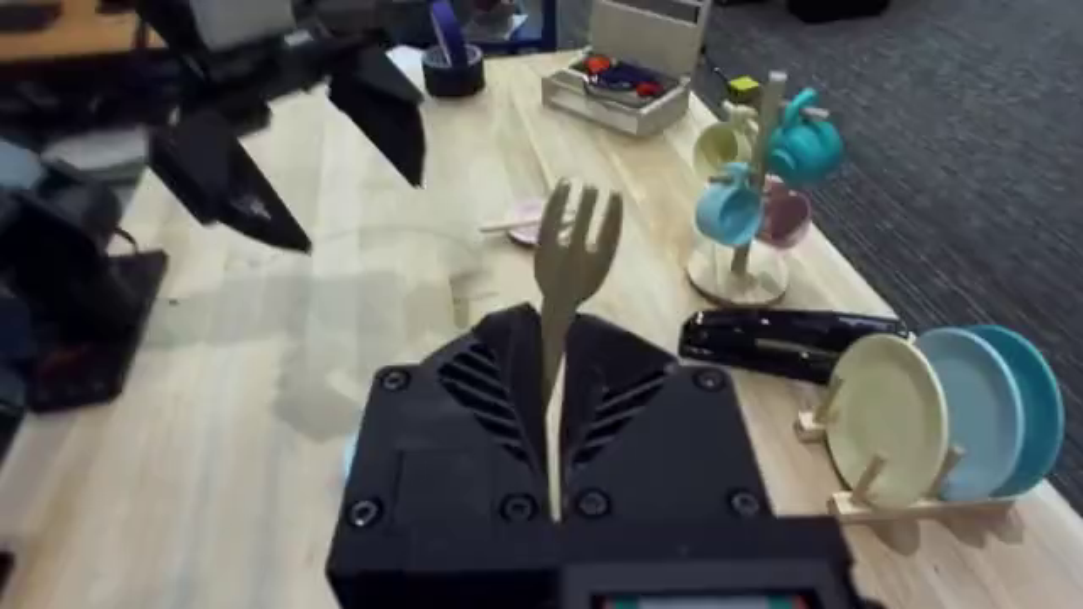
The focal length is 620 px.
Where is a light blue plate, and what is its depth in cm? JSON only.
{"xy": [975, 378], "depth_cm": 40.0}
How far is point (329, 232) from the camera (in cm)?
69.5
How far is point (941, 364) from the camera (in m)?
0.426
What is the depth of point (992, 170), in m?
2.284
